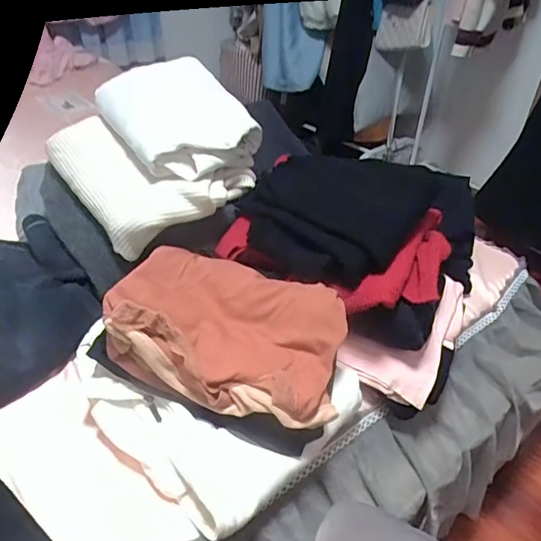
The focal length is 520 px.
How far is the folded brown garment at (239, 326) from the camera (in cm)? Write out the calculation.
Edge pixels: (103, 306), (335, 365)
True span ≈ 29.7 cm
Apparent span = √((335 - 103)² + (365 - 306)²) = 239 px
Distance = focal length · true span / apparent span = 520 · 29.7 / 239 = 64.6 cm
